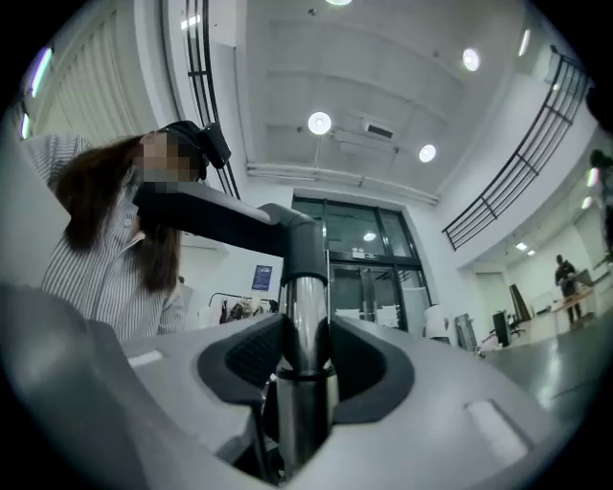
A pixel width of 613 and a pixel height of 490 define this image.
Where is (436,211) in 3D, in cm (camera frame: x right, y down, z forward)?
(461.5, -121.7, 419.5)

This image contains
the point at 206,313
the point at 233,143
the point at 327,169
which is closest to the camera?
the point at 206,313

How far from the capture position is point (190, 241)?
2725 mm

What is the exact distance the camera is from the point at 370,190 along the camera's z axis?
4.290m

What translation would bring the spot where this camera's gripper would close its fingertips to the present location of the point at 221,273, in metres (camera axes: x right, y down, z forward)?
(-1.669, 0.501, 2.447)

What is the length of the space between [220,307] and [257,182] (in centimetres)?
350.5

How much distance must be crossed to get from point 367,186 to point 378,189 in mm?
432

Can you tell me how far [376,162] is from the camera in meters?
3.982

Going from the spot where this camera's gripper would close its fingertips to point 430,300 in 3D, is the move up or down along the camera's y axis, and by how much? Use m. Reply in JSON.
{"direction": "down", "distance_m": 1.341}

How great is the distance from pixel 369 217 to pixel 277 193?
2.829m

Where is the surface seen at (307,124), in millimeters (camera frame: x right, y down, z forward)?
(-11, -3215, 3258)

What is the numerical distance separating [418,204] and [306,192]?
13.050 feet

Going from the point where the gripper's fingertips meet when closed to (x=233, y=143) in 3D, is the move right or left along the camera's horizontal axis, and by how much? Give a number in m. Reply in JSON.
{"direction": "left", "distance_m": 1.770}

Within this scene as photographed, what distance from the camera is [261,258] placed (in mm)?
2789

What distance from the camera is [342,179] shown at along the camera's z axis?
3989 mm

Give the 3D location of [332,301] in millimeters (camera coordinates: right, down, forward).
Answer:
(482, 1129, 2736)

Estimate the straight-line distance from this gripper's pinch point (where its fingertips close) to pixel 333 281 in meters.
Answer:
2.998

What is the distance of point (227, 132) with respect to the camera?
8.075 feet

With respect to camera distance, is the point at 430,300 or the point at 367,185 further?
the point at 367,185

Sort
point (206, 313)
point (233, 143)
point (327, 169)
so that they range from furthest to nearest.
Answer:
1. point (327, 169)
2. point (233, 143)
3. point (206, 313)

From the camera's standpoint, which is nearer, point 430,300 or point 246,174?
point 430,300

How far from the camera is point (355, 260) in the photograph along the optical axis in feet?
10.448

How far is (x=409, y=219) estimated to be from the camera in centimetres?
403.9

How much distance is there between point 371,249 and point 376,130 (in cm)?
294.0

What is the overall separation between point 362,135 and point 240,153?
11.048ft

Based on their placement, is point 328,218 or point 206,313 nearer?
point 206,313

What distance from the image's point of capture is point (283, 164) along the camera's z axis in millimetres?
4246
